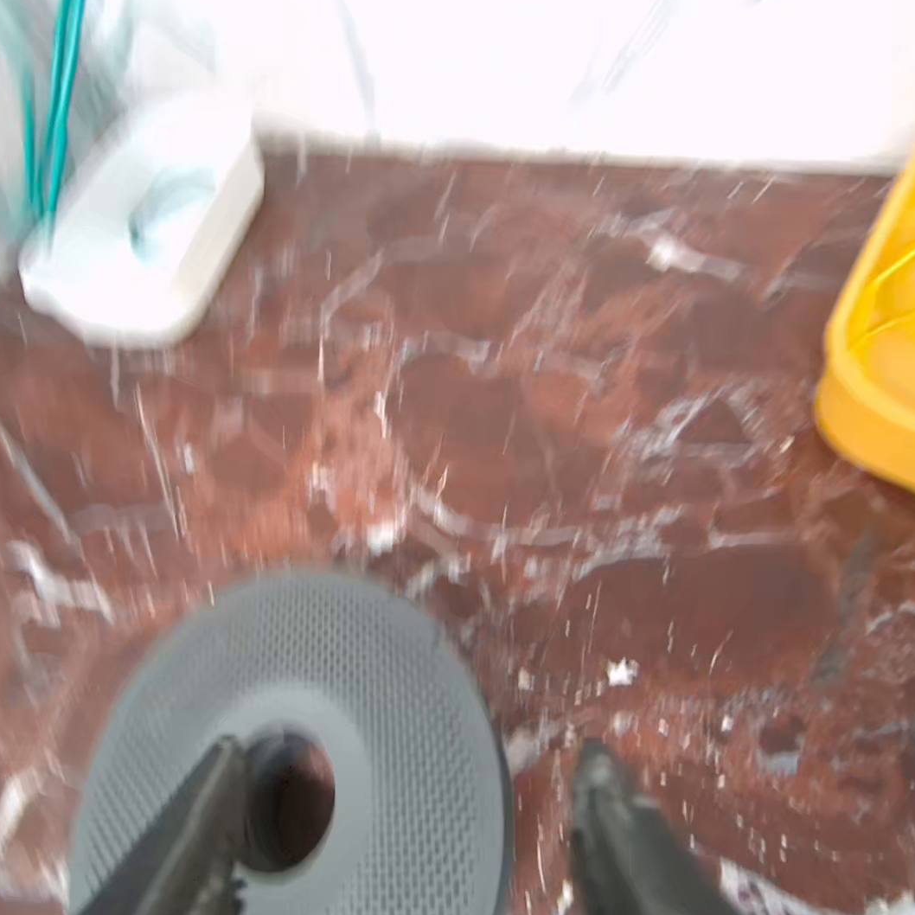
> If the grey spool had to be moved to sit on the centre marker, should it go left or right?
right
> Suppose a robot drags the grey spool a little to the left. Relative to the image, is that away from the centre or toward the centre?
away from the centre
